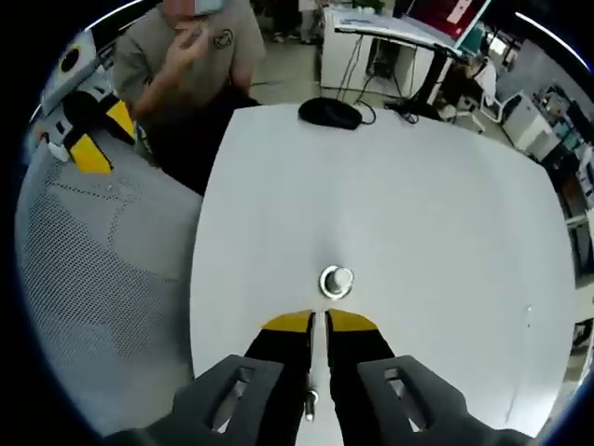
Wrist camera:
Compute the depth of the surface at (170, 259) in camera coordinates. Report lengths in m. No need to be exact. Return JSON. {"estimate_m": 0.23}
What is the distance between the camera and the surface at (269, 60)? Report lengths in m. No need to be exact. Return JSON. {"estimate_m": 2.19}
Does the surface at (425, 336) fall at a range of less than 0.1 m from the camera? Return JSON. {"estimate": false}
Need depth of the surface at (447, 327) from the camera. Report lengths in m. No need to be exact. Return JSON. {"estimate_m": 0.19}
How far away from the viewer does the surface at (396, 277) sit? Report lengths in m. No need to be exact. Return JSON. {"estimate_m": 0.22}
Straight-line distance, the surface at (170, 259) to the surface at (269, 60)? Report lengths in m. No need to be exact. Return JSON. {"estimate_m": 3.18}
